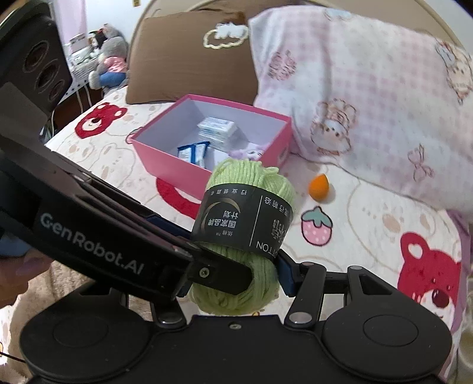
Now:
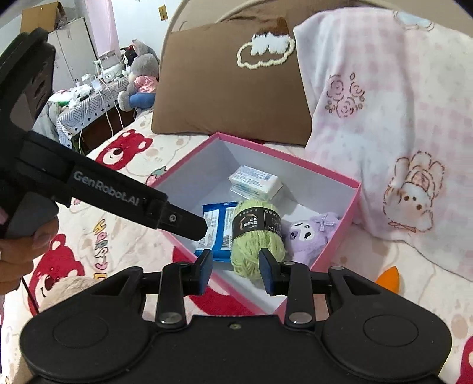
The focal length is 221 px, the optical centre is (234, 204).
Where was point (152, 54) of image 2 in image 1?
[122, 37]
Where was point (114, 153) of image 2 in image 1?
[93, 121]
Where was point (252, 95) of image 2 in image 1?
[214, 68]
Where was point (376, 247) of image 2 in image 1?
[310, 166]
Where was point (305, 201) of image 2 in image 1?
[254, 139]
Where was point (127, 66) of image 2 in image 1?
[96, 48]
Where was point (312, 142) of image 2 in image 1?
[258, 97]
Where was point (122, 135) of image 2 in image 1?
[97, 107]
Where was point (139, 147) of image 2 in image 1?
[115, 115]
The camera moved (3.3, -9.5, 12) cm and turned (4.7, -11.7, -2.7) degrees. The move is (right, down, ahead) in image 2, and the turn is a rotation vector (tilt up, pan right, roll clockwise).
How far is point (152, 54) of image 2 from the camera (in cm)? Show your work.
In image 1: (122, 37)
Lens distortion: too large to triangulate
Depth: about 89.1 cm
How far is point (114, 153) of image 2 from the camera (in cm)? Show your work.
In image 1: (93, 121)
Lens distortion: too large to triangulate
Depth: about 62.2 cm
